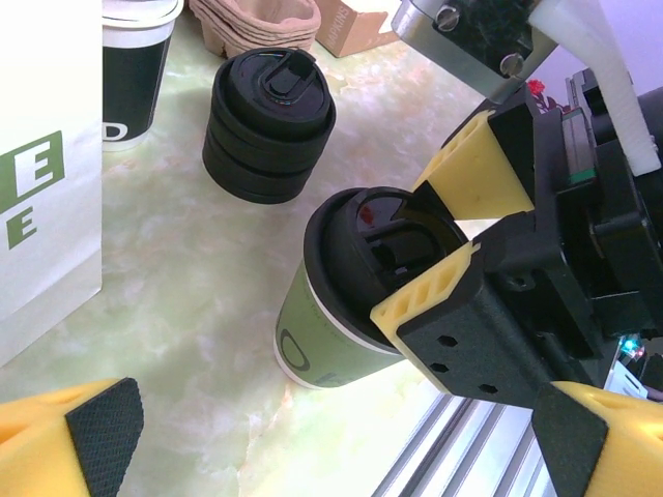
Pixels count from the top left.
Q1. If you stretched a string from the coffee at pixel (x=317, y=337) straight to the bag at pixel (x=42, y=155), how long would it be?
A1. 13.1cm

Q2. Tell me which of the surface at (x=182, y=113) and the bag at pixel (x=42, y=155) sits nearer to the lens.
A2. the bag at pixel (x=42, y=155)

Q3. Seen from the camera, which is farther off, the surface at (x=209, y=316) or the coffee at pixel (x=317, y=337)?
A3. the surface at (x=209, y=316)

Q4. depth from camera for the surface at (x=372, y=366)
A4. 19.6cm

